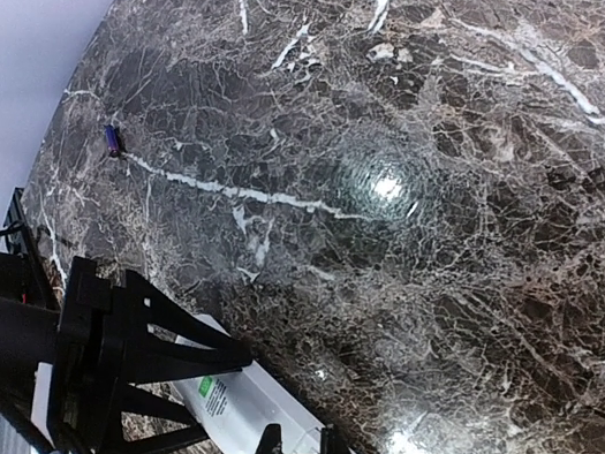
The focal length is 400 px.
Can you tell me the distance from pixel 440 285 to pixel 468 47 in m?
0.123

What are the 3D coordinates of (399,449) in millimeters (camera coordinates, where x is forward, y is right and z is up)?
(161, 46, -104)

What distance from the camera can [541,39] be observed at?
0.522 feet

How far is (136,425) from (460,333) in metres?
0.249

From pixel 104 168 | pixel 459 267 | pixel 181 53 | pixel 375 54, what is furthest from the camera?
pixel 104 168

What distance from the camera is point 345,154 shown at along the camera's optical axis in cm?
20.9

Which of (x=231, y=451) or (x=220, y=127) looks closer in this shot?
(x=231, y=451)

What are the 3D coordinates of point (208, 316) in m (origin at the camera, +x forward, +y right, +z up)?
(0.235, -0.058, -0.055)

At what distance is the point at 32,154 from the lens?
0.546 metres

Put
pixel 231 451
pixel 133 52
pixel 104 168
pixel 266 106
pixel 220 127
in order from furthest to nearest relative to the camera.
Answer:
pixel 133 52, pixel 104 168, pixel 220 127, pixel 266 106, pixel 231 451

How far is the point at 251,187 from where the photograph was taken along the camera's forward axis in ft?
0.793

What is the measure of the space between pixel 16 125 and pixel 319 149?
1.829 feet

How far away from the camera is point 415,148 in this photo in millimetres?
188

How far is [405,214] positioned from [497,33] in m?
0.110

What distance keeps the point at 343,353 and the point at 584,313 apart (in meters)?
0.114

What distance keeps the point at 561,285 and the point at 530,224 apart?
3.0 cm

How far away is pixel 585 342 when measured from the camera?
5.04 inches

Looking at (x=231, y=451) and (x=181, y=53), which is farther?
(x=181, y=53)

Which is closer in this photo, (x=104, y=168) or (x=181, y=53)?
(x=181, y=53)

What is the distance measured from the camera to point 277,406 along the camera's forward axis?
0.181 meters

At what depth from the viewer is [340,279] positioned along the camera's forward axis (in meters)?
0.196

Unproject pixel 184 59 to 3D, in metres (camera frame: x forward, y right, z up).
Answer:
(0.318, -0.104, 0.149)

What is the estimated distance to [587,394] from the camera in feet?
0.402
